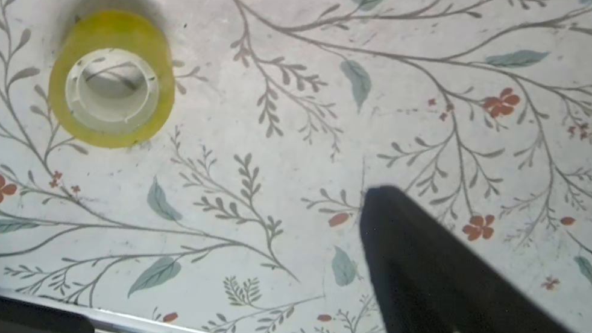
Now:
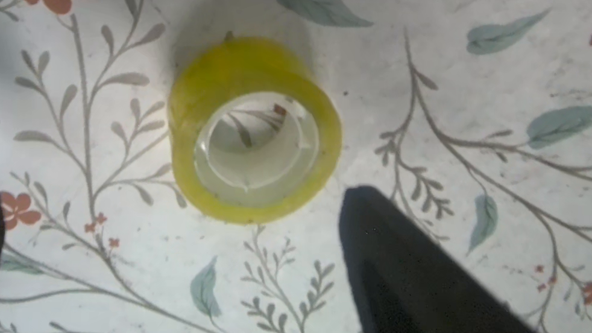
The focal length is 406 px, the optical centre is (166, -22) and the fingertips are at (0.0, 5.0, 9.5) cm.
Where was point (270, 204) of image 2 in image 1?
[146, 125]
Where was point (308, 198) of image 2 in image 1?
[169, 111]
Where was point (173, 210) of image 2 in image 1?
[104, 152]
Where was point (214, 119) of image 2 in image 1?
[74, 82]
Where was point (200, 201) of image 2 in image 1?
[94, 140]
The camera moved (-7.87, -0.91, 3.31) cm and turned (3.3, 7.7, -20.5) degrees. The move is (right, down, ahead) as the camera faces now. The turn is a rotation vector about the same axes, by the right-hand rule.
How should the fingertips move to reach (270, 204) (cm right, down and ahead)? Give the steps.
In image 1: (146, 125)
Lens distortion: small
With the camera's turn undone = (146, 125) rotated by (-3.3, -7.7, 20.5) degrees = (33, 128)
Disparity in x = 33 - 270 = -237 px
Pixels from centre = 33 - 166 = -133 px
Depth = (focal length * move right - pixels from centre * move ahead) / disparity = (406 * (-7.87) - (-133) * 3.31) / (-237) = (-3195.22 - (-440.23)) / (-237) = -2754.99 / (-237) = 11.6 cm
Right of the camera: about 3.0 cm
Down from the camera: about 6.1 cm
Offset = (right, down, depth) - fingertips = (3.0, 6.1, 11.6) - (0.0, 5.0, 9.5) = (3.0, 1.1, 2.1) cm
Between the fingers? no
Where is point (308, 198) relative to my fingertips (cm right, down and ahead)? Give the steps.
In image 1: (169, 111)
Lens distortion: small
With the camera's turn undone = (169, 111) rotated by (-3.3, -7.7, 20.5) degrees = (62, 122)
Disparity in x = 62 - 308 = -246 px
Pixels from centre = 62 - 166 = -104 px
Depth = (focal length * move right - pixels from centre * move ahead) / disparity = (406 * (-7.87) - (-104) * 3.31) / (-246) = (-3195.22 - (-344.24)) / (-246) = -2850.98 / (-246) = 11.6 cm
Right of the camera: about 4.1 cm
Down from the camera: about 5.9 cm
Offset = (right, down, depth) - fingertips = (4.1, 5.9, 11.6) - (0.0, 5.0, 9.5) = (4.1, 0.9, 2.1) cm
Between the fingers? maybe
